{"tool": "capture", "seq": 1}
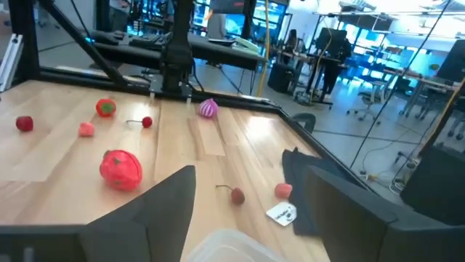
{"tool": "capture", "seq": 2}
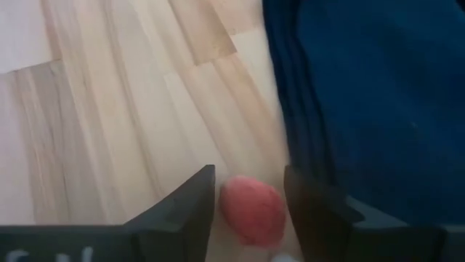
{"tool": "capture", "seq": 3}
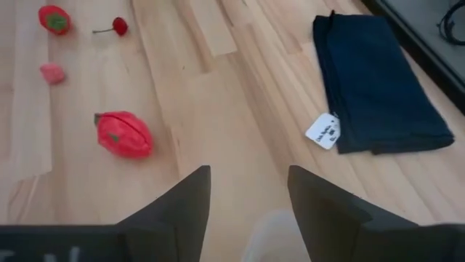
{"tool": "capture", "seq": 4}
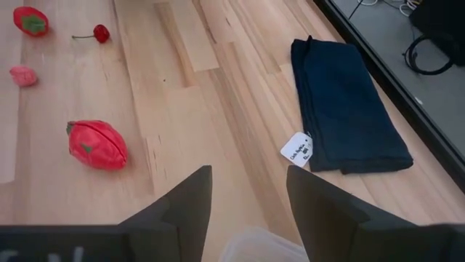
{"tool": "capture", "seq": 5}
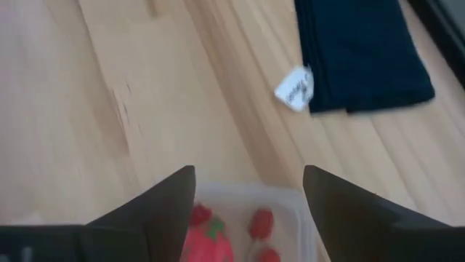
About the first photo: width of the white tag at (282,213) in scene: 1.3 inches
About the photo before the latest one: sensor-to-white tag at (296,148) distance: 12.4 inches
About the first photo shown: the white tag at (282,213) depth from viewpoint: 13.9 inches
